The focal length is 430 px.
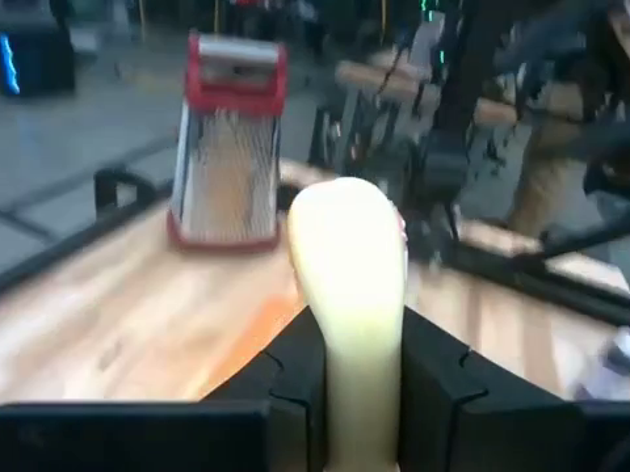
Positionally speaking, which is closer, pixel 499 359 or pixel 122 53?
pixel 499 359

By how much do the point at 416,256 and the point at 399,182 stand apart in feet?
0.369

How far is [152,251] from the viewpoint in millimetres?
551

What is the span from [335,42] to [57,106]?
254.6 centimetres

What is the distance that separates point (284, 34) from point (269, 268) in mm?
4374

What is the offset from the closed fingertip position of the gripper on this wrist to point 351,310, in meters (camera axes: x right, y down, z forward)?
(-0.004, -0.006, -0.029)

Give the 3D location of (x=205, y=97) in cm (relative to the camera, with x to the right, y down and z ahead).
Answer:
(-12.1, -15.2, 46.8)

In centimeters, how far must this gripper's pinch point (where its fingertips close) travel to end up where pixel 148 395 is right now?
33.3

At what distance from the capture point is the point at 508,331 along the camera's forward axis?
53.7 centimetres

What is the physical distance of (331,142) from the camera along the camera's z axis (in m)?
2.433

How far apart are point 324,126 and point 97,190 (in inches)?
79.03

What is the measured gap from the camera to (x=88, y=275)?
492 millimetres

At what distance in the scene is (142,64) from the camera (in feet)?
14.457

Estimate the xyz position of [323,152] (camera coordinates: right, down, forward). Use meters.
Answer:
(0.048, -0.481, 2.464)

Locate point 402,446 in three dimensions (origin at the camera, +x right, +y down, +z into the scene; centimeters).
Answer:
(1.7, 4.1, 8.1)

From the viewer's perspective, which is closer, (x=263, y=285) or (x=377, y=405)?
(x=377, y=405)

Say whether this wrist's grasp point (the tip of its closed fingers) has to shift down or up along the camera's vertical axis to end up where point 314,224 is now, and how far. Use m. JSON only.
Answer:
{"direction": "up", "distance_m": 0.022}

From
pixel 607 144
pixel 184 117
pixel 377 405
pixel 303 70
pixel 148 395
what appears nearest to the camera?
pixel 377 405

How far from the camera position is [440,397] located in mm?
62

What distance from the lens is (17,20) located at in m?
2.925

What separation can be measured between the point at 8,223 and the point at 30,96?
5.506 ft

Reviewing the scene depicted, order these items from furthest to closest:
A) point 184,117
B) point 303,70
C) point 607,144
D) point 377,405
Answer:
point 303,70
point 184,117
point 607,144
point 377,405

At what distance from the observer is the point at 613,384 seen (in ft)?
1.381

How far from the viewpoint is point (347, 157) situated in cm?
219.5

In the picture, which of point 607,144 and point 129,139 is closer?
point 607,144

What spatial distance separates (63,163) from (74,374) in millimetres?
2479

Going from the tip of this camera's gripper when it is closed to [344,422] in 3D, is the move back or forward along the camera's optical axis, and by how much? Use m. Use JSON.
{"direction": "back", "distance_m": 0.032}
